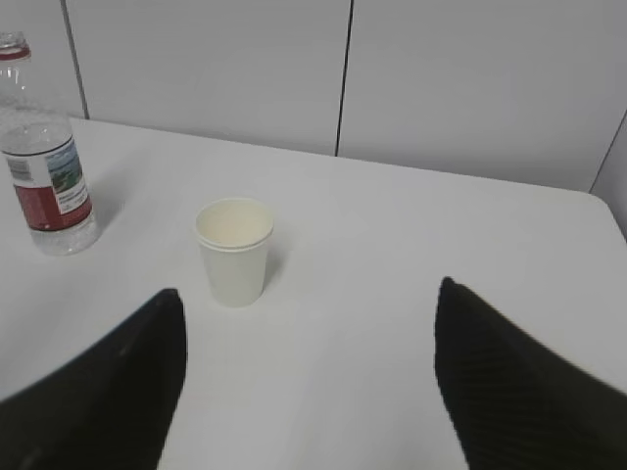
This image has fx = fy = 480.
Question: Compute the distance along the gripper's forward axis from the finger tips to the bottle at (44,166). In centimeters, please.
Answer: 34.3 centimeters

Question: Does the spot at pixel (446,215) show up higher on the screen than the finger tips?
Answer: yep

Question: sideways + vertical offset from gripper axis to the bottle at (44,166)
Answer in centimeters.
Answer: left: 24.5 centimeters / down: 7.3 centimeters

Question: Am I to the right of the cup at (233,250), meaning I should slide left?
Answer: yep

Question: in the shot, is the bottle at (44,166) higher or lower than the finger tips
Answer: higher

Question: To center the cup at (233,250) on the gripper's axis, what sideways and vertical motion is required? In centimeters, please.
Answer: left: 6.3 centimeters / down: 12.7 centimeters

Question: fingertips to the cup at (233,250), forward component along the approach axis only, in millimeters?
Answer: 272 millimeters

